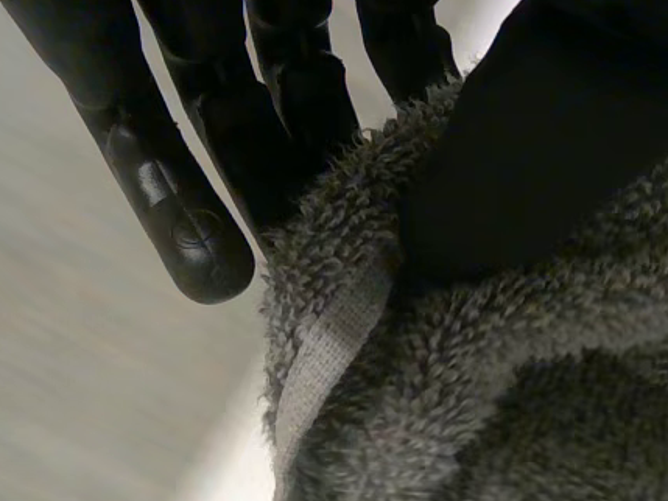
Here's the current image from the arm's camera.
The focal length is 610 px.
- Estimate depth: point 66,428.
- Around 604 mm.
- How far does point 256,388 lie from the point of view of this shot?
- About 629 mm from the camera.
- Can you tell if point 217,476 is more than 300 mm away from the camera?
- Yes
- Depth of point 81,322 from the viewer?
- The depth is 599 mm.
- Would you say point 92,287 sits under 800 mm away from the camera?
- Yes
